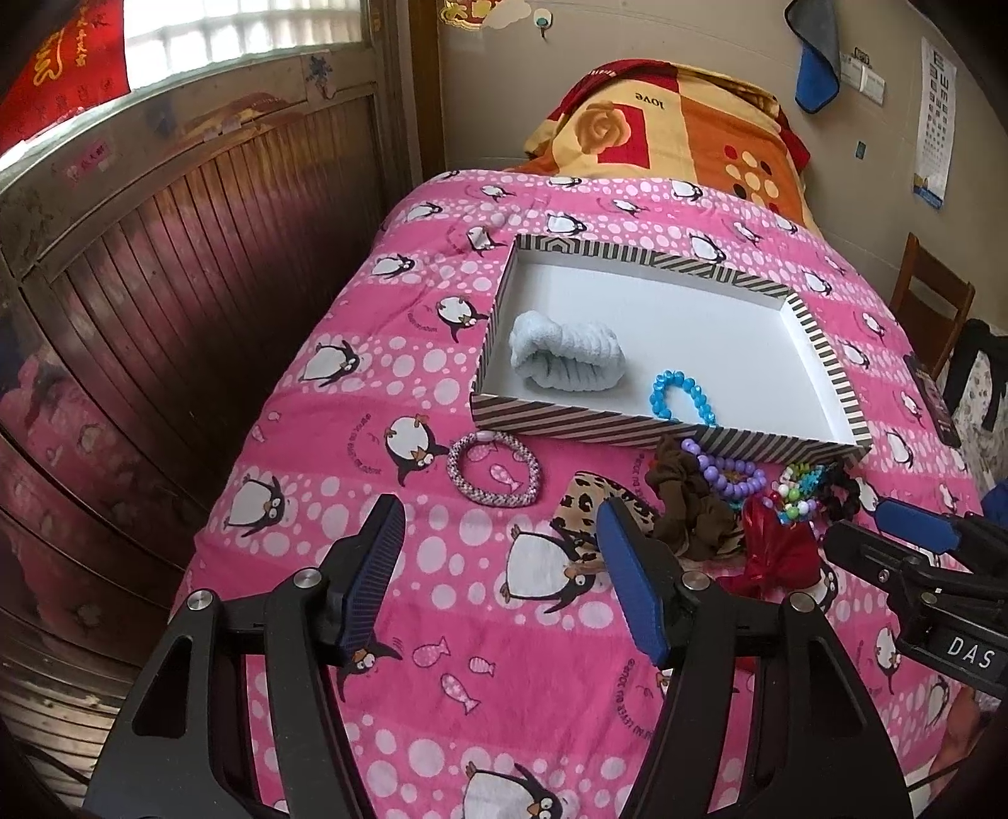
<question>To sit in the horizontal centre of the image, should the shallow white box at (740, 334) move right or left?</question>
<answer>left</answer>
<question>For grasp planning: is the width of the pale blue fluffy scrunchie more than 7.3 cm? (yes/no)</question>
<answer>no</answer>
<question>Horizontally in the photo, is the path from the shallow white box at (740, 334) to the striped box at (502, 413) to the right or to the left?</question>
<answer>left</answer>
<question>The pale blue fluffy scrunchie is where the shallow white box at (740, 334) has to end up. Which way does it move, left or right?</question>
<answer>left</answer>
